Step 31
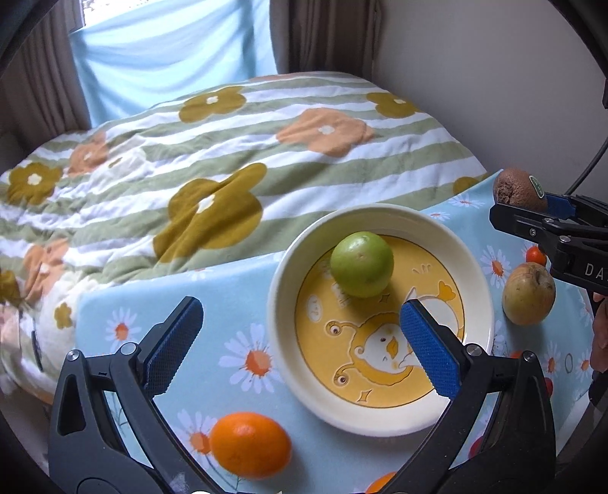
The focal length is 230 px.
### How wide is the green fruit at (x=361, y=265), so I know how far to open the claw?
Around 5.0 centimetres

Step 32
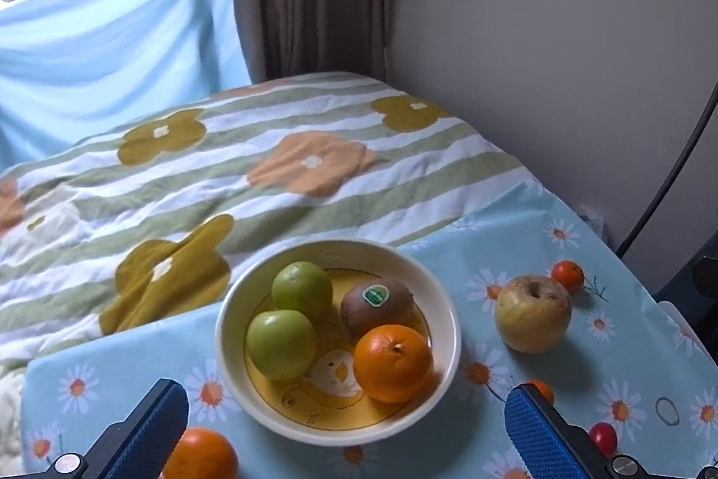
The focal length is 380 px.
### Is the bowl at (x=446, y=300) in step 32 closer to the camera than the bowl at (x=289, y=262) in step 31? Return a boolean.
False

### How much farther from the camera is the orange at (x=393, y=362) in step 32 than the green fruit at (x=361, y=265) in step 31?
9.4 centimetres

